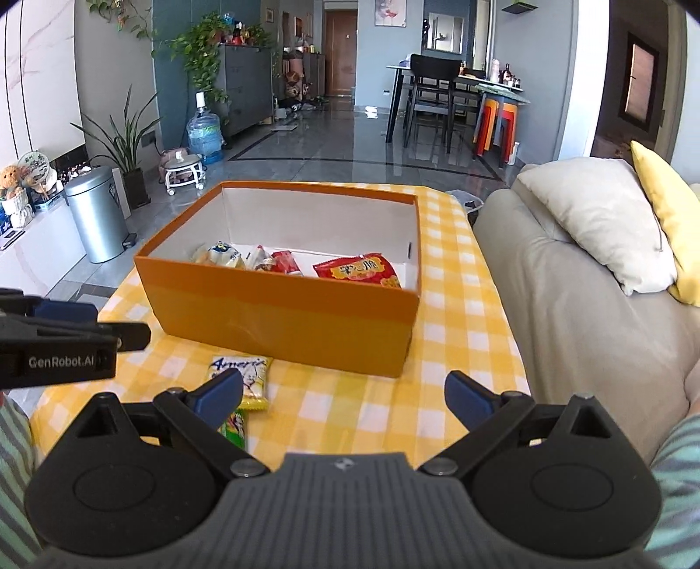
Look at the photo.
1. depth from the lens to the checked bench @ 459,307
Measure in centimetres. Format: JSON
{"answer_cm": 42.0}
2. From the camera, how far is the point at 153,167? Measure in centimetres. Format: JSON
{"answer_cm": 197.3}
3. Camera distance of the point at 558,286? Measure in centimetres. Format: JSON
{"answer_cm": 51.6}
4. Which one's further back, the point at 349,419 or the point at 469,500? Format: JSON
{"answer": "point at 349,419"}
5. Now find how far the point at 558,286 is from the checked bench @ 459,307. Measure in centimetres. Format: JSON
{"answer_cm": 26.2}
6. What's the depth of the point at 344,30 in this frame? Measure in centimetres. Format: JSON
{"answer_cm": 411.0}
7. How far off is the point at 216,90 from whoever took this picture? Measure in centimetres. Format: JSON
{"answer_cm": 213.0}
